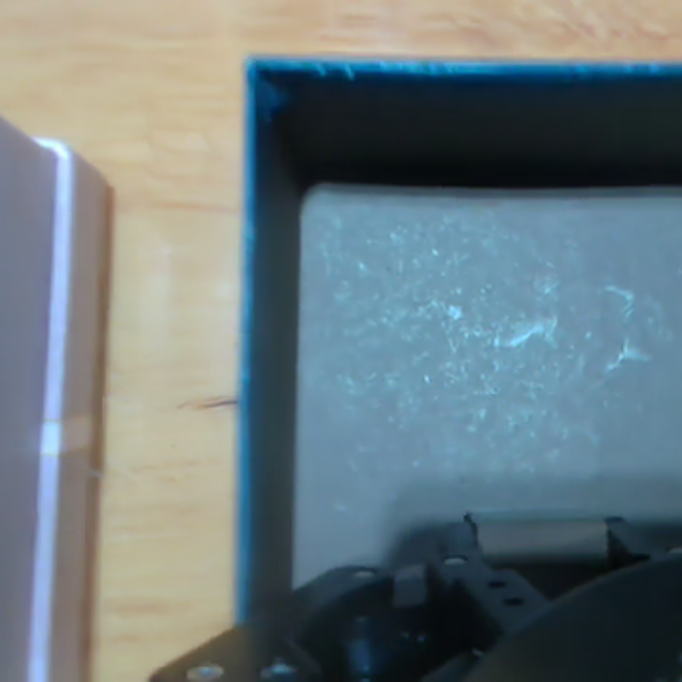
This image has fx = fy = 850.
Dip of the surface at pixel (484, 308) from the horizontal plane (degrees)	1
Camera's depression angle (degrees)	85
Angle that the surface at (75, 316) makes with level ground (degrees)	90
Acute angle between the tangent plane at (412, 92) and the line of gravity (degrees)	4
